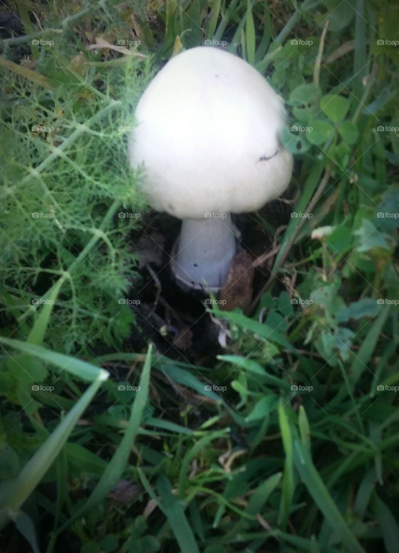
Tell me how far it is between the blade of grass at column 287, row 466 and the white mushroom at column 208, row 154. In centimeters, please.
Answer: around 10.3 cm
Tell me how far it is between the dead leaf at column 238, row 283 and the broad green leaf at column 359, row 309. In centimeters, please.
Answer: around 6.0 cm
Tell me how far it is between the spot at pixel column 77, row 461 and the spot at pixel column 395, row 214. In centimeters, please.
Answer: around 13.4 cm
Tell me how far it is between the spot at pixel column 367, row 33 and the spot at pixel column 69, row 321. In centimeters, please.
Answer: around 15.3 cm
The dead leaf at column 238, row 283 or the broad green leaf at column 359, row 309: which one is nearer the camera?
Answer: the broad green leaf
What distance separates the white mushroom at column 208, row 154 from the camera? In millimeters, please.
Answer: around 195 mm
